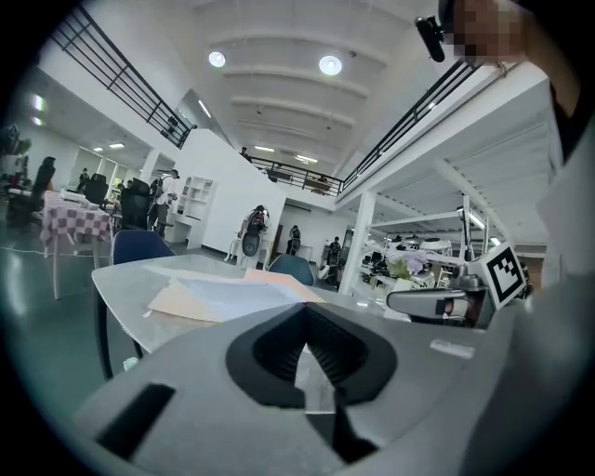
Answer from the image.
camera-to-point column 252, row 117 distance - 5.39 metres
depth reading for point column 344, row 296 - 0.79 metres
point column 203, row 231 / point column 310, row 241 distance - 3.90 metres
